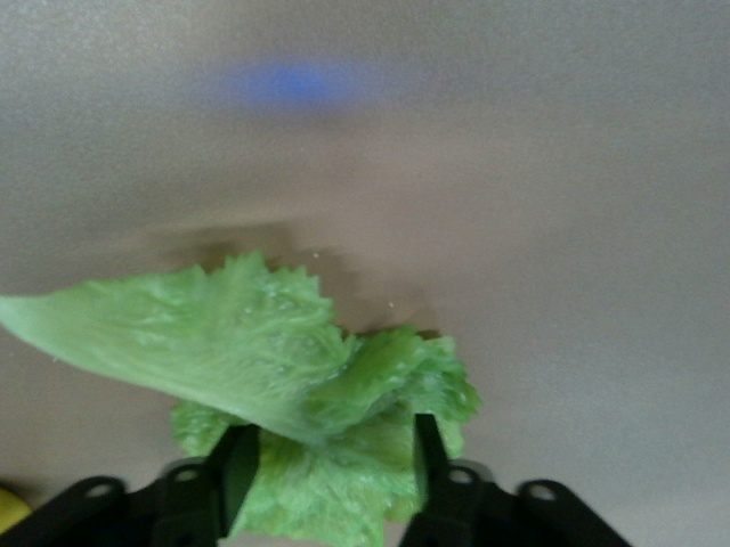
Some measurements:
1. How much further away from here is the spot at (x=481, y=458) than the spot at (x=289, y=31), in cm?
8.5
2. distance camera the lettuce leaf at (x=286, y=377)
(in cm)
12.0
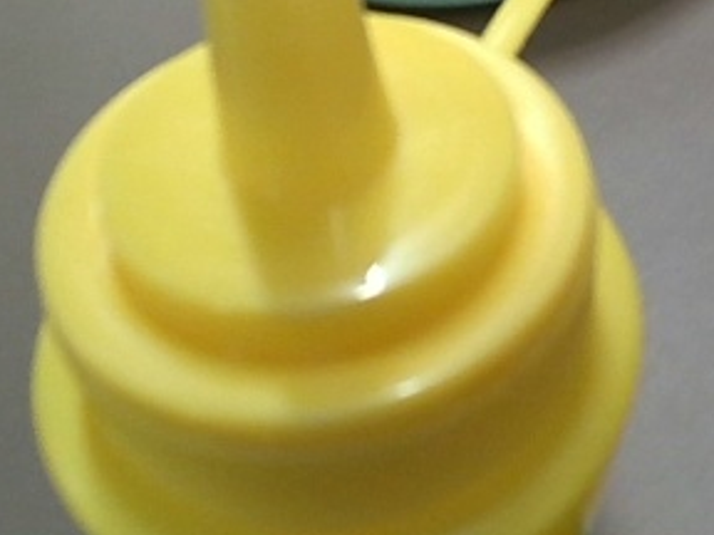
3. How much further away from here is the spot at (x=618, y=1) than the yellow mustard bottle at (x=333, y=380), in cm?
20.9
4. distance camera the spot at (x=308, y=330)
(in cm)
7.0
